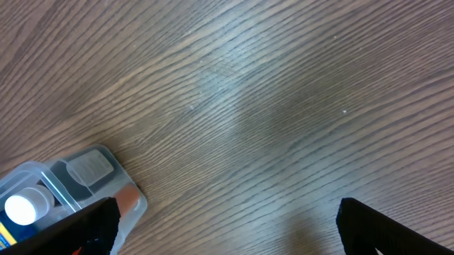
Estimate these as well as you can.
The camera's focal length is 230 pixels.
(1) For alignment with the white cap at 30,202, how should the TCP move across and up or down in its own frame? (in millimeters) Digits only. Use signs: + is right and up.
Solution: -170, -73
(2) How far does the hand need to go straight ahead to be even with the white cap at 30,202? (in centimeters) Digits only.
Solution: 8.1
